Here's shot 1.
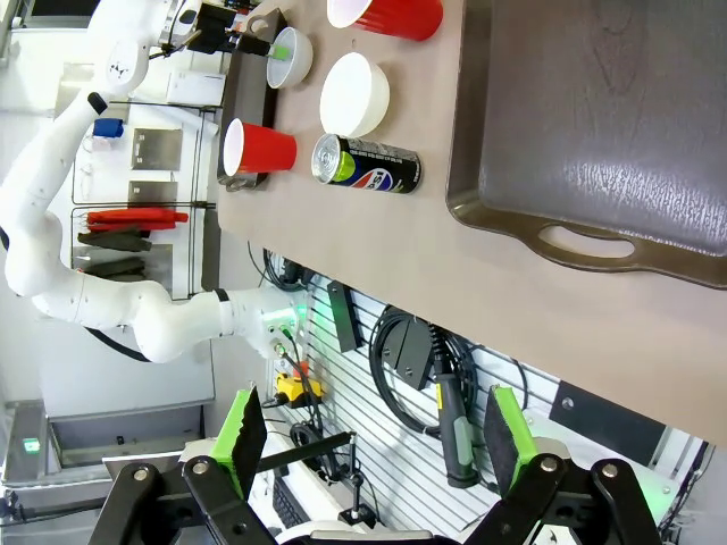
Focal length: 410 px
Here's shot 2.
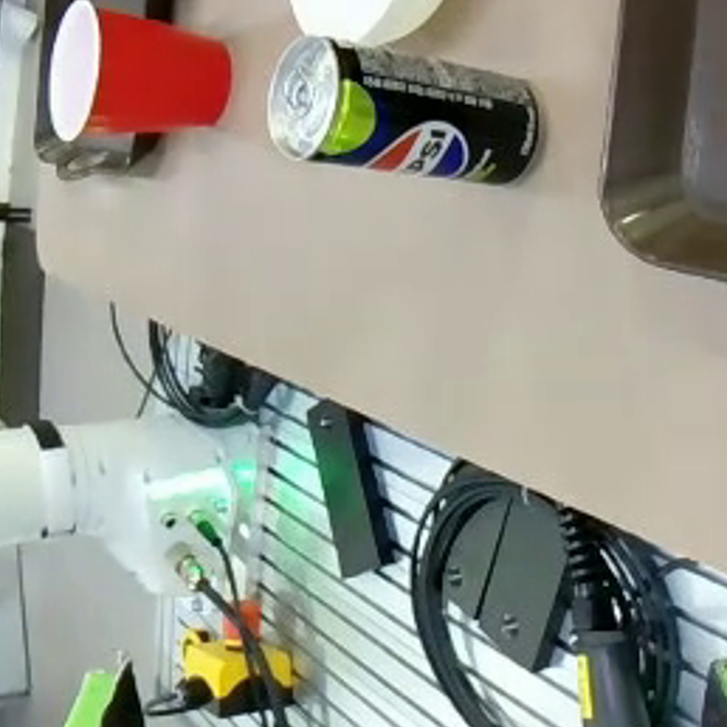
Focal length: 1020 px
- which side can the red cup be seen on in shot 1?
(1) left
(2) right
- 1
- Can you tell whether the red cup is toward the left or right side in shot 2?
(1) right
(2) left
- 2
